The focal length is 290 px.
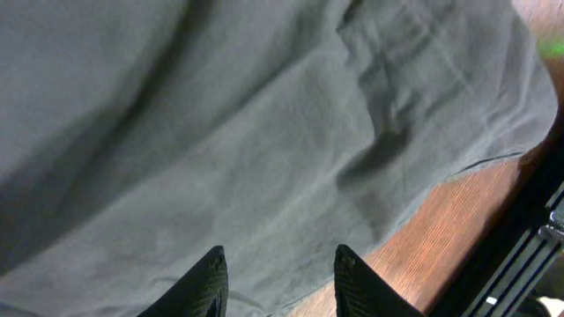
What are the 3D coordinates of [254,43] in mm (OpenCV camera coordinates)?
(-14, -53, 131)

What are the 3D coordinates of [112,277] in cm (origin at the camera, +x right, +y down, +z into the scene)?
(-8.9, 6.2, 14.8)

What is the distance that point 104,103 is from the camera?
121 millimetres

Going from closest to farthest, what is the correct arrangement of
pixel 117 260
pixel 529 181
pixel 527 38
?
pixel 117 260 → pixel 527 38 → pixel 529 181

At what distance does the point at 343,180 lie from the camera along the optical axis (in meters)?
0.170

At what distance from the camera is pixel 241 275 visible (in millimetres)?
171

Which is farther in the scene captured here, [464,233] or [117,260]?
[464,233]

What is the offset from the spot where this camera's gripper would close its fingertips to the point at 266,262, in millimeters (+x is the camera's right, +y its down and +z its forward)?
(-9, 29, 78)

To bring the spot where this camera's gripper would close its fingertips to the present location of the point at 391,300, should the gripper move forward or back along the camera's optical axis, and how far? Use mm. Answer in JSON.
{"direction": "back", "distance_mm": 35}

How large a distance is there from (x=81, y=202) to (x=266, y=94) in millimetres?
100

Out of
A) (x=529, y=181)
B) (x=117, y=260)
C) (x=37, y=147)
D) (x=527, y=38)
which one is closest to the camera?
(x=37, y=147)

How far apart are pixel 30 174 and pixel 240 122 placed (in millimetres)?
93

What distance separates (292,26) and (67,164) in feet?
0.388

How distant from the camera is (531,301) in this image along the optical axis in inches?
9.55

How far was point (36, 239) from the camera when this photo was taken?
0.131 metres

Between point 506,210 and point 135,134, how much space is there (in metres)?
0.267

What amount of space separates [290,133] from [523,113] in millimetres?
164

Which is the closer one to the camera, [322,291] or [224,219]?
[224,219]

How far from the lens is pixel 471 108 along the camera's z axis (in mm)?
181

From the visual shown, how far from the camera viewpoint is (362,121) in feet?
0.528

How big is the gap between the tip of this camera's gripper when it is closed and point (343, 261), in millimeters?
23

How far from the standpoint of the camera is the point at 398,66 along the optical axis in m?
0.157

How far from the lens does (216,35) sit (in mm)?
125

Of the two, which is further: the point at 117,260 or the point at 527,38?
the point at 527,38

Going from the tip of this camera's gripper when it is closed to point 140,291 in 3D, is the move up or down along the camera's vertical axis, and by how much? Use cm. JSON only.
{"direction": "down", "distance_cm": 3.9}

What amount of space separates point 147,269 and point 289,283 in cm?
8.6

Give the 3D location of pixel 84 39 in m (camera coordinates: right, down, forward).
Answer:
(-0.079, -0.048, 0.112)
